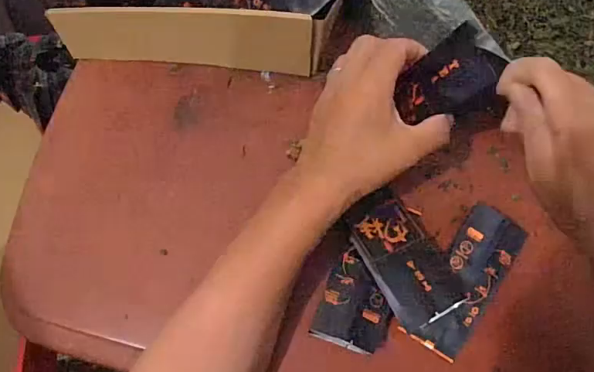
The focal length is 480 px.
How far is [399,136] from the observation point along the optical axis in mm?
333

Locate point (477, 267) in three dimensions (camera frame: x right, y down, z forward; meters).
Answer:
(0.152, 0.067, 0.377)

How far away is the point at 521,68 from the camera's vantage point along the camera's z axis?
0.251m

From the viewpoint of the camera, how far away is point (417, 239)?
0.380m

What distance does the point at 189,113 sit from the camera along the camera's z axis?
0.441m

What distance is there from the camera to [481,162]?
424mm

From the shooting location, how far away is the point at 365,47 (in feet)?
1.156

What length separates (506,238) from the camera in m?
0.379

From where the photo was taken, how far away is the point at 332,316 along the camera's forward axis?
1.170 feet

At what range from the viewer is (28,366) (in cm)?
42.4
